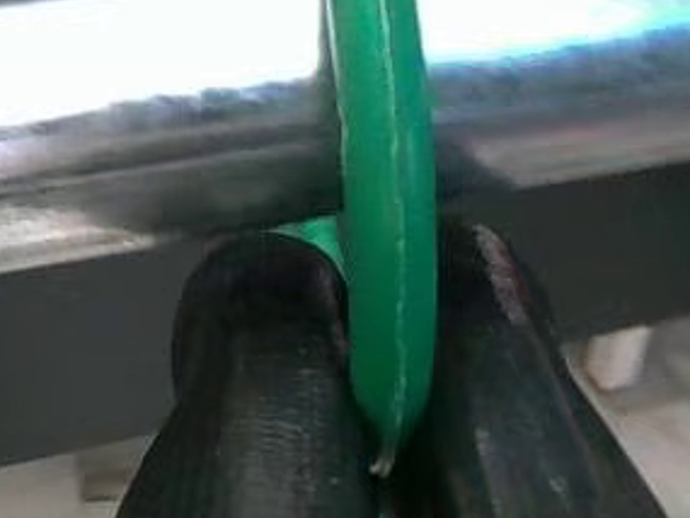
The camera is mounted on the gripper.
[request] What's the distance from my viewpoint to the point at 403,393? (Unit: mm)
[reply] roughly 69 millimeters
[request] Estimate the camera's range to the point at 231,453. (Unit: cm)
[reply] roughly 6.5 centimeters
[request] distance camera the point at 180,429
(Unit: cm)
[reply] roughly 7.3 centimeters
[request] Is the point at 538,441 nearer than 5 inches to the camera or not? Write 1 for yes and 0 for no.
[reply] 1
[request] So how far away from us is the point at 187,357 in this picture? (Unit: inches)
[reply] roughly 3.3 inches
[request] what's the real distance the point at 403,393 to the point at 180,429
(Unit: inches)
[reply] roughly 0.7 inches
